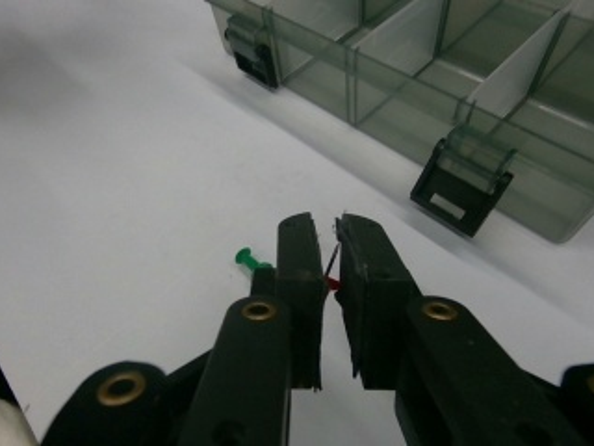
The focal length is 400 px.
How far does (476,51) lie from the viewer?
0.611ft

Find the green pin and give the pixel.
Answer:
[249,261]

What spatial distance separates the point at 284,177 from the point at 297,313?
107 mm

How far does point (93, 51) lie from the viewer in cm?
24.5

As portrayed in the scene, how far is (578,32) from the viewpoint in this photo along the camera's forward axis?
0.527 ft

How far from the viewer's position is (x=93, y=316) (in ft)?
0.486

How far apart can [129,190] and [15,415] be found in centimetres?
12.1

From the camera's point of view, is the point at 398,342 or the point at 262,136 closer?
the point at 398,342

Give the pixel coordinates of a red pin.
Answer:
(331, 279)

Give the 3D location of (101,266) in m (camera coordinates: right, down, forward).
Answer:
(-0.078, 0.017, 0.160)

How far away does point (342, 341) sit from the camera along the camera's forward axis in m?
0.134

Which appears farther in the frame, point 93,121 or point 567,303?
point 93,121

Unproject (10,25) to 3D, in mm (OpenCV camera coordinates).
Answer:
(-198, -137, 274)

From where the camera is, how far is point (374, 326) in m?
0.073

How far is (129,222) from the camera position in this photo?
0.170 m

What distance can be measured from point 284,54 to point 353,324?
0.141m

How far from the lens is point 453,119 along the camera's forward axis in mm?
134

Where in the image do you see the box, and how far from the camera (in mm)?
(496, 84), 139 mm

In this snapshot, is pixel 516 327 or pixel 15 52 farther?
pixel 15 52

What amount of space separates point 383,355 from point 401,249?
0.080 metres
